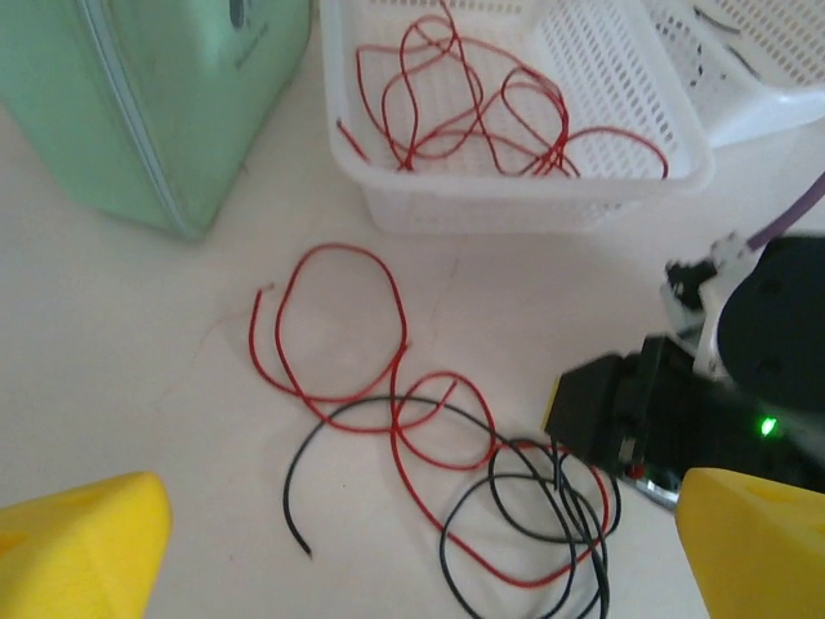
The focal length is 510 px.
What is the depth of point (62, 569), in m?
0.069
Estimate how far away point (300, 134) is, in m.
0.435
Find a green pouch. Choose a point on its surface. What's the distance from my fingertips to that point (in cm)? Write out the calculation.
Where the fingertips would meet: pixel (421, 497), depth ~ 9.4 cm
Green pouch: pixel (142, 99), depth ~ 24.7 cm
Ahead = object depth - fingertip depth = 24.7 - 9.4 = 15.3 cm
Right of the fingertips ~ -13.5 cm
Down from the fingertips ~ -13.7 cm
Straight-line distance = sqrt(ahead**2 + right**2 + down**2) = sqrt(15.3**2 + (-13.5)**2 + (-13.7)**2) = 24.6 cm
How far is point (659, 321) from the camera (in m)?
0.406
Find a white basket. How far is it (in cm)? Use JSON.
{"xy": [597, 48], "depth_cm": 45.6}
